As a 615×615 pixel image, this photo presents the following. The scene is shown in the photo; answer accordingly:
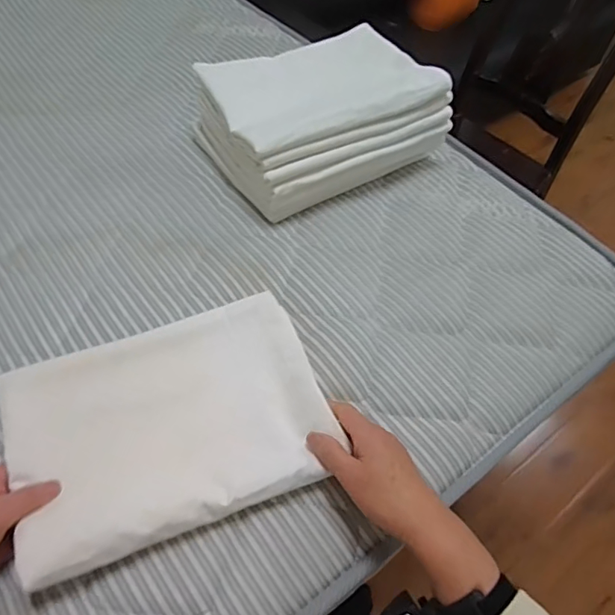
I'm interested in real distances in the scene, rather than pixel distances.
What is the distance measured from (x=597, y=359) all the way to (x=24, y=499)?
1.989 feet

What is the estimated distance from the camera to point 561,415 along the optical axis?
1384 mm

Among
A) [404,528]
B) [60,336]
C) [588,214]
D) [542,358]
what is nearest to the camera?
[404,528]

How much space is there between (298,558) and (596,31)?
4.530 ft

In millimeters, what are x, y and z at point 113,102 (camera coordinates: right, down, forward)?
(-313, -329, 808)

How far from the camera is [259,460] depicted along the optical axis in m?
0.44

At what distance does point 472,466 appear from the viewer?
0.49 metres

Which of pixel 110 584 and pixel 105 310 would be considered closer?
pixel 110 584

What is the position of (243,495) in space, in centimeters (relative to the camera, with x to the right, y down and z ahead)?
(-5.4, 16.0, 41.7)

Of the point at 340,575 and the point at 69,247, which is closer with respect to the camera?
the point at 340,575

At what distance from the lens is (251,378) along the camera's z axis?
48.7 centimetres

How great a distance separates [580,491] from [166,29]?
1.49 meters

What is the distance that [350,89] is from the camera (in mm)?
654

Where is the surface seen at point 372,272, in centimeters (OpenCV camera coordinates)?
(8.0, -4.2, 61.2)

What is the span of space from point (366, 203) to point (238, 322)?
28.0 centimetres

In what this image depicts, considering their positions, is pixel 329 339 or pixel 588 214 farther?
pixel 588 214

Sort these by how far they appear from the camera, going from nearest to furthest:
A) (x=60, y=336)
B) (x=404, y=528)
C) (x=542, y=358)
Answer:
(x=404, y=528) → (x=60, y=336) → (x=542, y=358)

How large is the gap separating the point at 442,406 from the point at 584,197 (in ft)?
7.26

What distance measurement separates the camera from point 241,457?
1.434 feet

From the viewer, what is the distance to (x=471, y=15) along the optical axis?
2145 millimetres

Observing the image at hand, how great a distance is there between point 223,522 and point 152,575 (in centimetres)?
7.0

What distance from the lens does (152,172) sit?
700 mm

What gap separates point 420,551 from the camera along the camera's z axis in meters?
0.36
